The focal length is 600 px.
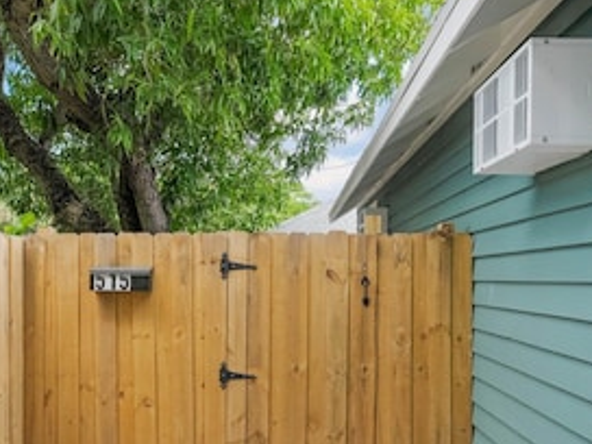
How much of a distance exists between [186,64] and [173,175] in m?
3.30

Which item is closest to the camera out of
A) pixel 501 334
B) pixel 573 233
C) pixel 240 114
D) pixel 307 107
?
pixel 573 233

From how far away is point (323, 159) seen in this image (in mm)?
7877

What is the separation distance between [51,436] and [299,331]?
1579 mm

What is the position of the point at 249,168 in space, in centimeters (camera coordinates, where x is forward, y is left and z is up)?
(804, 63, 66)

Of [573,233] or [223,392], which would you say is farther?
[223,392]

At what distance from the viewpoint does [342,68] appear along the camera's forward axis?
5681 millimetres

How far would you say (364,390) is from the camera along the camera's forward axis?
3.38 m

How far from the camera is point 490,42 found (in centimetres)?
292

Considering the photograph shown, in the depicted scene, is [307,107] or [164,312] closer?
[164,312]

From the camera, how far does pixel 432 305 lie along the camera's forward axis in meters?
3.46

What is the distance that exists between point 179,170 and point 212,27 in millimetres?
3577

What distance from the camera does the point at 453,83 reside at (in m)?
3.33

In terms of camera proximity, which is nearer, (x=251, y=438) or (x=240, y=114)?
(x=251, y=438)

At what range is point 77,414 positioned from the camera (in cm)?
336

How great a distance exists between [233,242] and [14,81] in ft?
12.6

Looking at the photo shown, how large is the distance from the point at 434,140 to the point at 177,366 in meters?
2.38

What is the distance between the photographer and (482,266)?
335 cm

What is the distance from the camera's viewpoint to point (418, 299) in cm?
346

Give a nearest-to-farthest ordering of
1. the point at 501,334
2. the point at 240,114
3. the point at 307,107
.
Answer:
the point at 501,334, the point at 240,114, the point at 307,107

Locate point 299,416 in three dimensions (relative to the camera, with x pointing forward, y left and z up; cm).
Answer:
(336, -2, -113)

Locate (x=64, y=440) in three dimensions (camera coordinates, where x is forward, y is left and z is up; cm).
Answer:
(334, 136, -129)

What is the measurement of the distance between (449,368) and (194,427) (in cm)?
151
